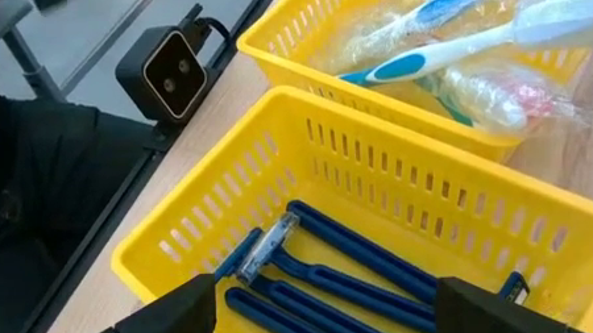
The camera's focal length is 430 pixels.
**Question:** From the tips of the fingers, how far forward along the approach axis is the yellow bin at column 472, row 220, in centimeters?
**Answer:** 6.3

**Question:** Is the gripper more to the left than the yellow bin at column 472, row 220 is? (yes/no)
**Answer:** yes

